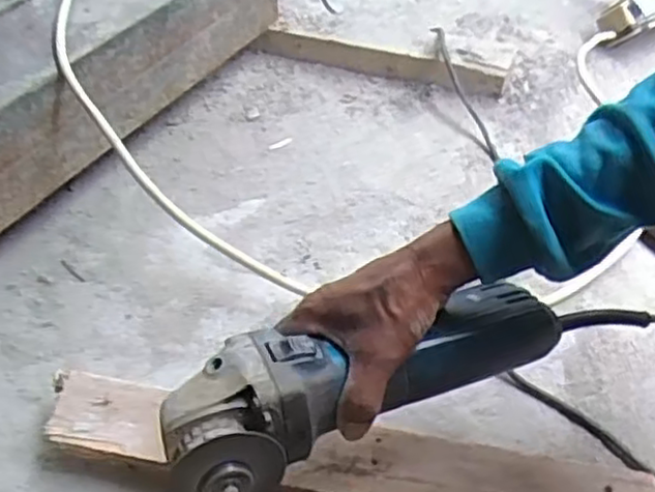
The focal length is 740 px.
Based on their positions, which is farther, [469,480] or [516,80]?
[516,80]

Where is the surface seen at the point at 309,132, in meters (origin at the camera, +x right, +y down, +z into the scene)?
(-0.020, -0.127, 0.826)

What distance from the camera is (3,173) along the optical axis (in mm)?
638

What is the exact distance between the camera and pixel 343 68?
90.0 centimetres

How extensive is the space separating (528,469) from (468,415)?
2.64 inches

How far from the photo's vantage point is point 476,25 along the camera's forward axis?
3.227ft

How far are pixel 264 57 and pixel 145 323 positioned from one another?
0.41 metres

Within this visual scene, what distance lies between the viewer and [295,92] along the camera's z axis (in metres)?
0.88

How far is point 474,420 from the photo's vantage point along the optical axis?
0.58m

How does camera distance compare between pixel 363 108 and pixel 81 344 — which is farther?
pixel 363 108

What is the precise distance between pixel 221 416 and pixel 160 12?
46.0 cm

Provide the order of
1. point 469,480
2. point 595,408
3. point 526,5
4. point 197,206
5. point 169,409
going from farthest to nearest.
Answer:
point 526,5, point 197,206, point 595,408, point 469,480, point 169,409

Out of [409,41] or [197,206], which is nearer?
[197,206]

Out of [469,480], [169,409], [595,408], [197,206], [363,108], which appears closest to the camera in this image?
[169,409]

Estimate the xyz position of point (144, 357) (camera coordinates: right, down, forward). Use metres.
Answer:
(-0.153, 0.094, 0.615)

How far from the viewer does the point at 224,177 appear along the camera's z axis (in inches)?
30.42

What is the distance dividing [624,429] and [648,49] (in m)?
0.55

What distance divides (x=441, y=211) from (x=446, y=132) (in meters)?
0.13

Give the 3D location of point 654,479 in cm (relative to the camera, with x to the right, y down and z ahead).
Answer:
(23.4, 16.6, 52.6)

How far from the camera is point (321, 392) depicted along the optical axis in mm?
435

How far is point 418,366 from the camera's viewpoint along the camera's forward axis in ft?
1.54

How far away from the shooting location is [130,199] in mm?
753

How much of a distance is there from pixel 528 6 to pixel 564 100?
21.6 cm
